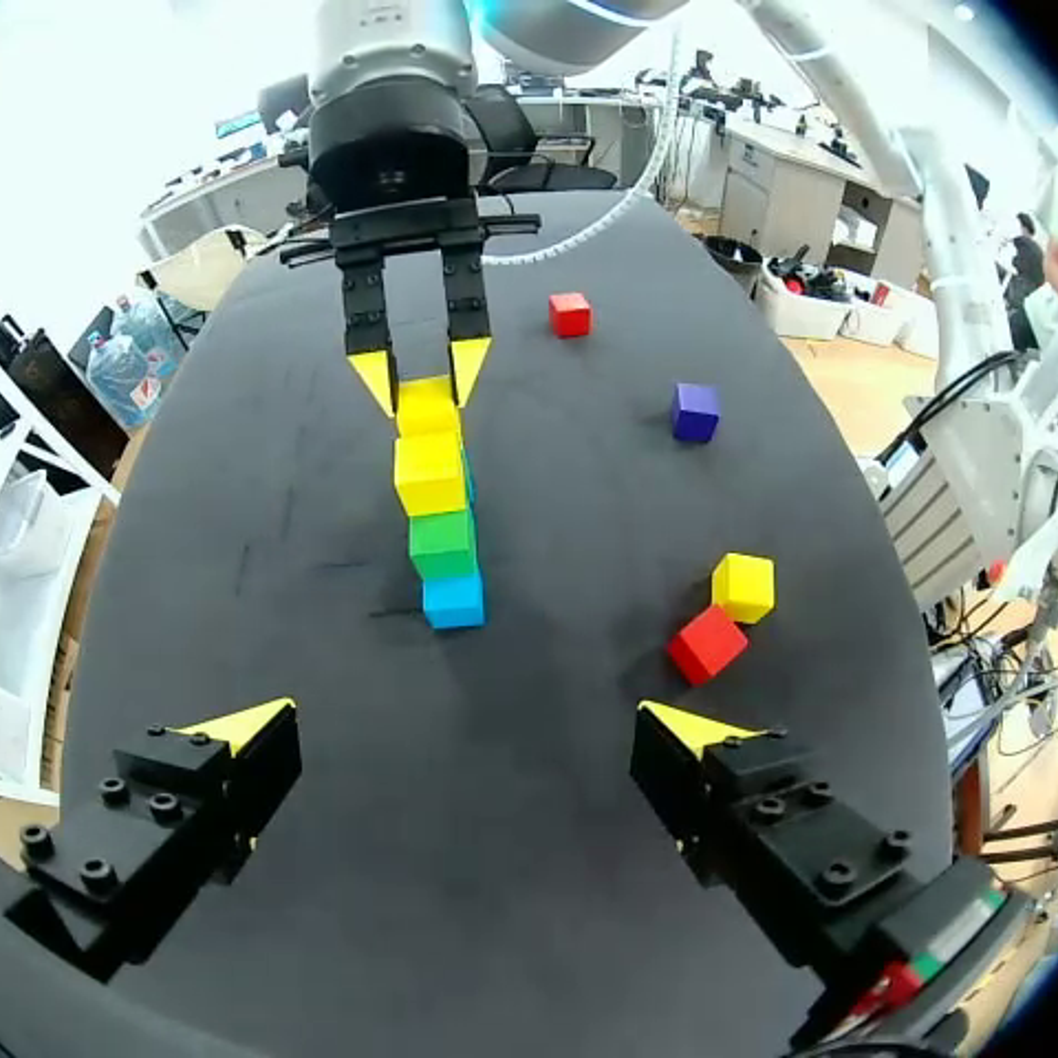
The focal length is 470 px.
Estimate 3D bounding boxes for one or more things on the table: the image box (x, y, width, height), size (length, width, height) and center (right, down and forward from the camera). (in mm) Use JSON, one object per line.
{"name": "red cube", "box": [668, 604, 79, 81], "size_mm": [33, 30, 30], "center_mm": [98, 66, 241]}
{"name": "blue cube", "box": [423, 573, 62, 57], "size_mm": [32, 19, 34], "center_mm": [-40, 44, 255]}
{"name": "purple cube", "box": [670, 384, 51, 59], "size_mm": [36, 30, 31], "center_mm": [123, -84, 328]}

